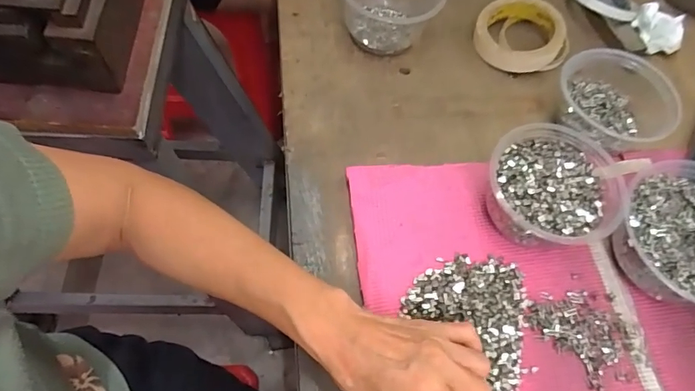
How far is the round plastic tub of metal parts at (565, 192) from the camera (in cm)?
41.0
